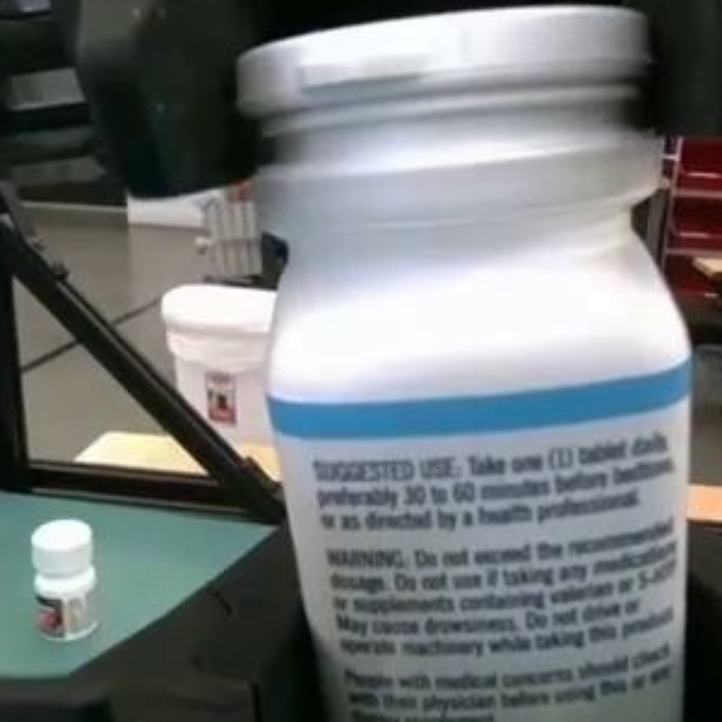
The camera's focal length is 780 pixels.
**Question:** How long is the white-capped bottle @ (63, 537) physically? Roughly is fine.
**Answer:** I make the white-capped bottle @ (63, 537) about 7cm.

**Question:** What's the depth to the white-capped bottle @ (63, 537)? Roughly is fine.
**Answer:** Somewhere near 47cm.

